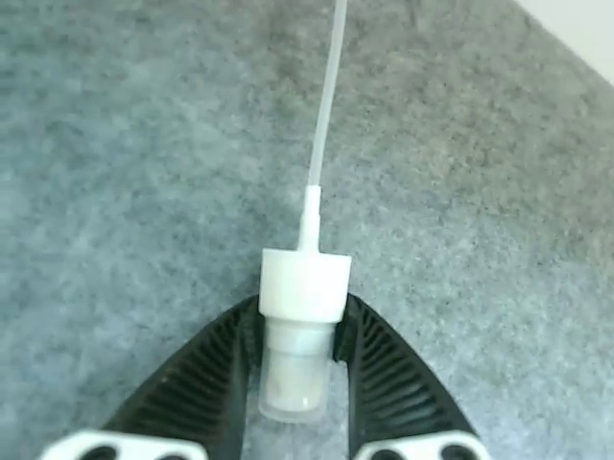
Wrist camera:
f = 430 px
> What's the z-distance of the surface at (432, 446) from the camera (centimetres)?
7.9 centimetres
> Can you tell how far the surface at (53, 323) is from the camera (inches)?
5.1 inches
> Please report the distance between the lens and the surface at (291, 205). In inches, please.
6.4 inches
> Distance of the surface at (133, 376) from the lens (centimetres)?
13.3 centimetres
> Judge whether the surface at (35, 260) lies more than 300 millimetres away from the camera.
No
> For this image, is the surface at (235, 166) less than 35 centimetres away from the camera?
Yes
